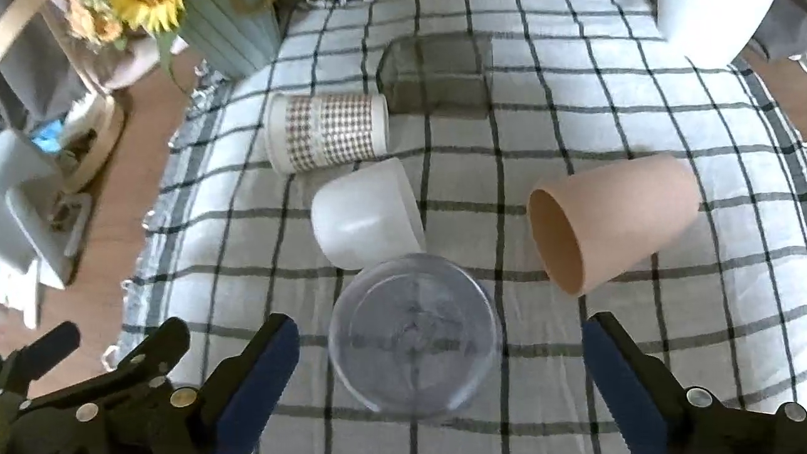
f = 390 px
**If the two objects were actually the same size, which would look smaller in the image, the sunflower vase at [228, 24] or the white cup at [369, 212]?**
the sunflower vase

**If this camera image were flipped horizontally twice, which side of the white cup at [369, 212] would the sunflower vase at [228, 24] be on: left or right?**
left

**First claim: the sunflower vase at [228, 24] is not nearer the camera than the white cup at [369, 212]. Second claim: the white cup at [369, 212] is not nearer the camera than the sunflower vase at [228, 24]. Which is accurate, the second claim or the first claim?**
the first claim

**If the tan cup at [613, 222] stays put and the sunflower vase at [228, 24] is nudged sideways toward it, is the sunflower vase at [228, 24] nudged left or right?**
right

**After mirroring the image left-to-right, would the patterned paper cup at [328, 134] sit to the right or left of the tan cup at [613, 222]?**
right

